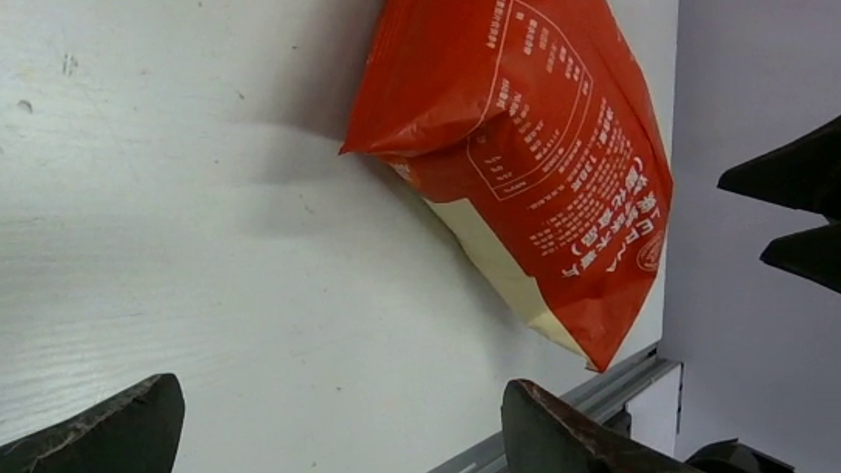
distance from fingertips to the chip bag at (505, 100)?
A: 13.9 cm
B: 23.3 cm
A
